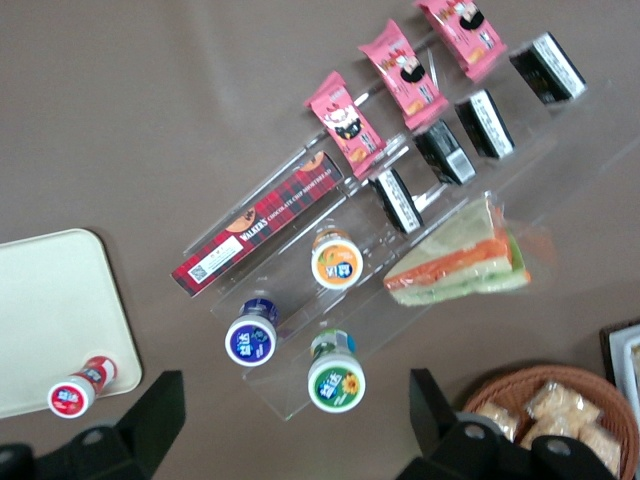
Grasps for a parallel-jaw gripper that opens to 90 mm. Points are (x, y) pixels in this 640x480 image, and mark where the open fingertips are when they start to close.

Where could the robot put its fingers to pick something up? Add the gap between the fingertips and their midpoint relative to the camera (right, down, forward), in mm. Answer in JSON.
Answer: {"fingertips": [[242, 203], [274, 242]], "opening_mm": 63, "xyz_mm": [-83, -22, 488]}

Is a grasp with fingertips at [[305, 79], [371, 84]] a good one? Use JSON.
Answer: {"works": false, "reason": "off_balance"}

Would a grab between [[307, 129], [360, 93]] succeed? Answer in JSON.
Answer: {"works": true}

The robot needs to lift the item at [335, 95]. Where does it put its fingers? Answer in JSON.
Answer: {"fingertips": [[306, 121], [371, 120]]}

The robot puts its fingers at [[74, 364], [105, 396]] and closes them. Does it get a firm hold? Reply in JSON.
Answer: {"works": true}

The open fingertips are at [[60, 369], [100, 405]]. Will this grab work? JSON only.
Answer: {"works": true}

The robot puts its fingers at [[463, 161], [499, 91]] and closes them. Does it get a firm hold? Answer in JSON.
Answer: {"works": false, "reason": "blocked"}

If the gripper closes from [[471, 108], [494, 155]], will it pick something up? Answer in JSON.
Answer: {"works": false, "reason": "too_narrow"}

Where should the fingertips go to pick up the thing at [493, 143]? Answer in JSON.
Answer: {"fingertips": [[456, 135], [509, 128]]}

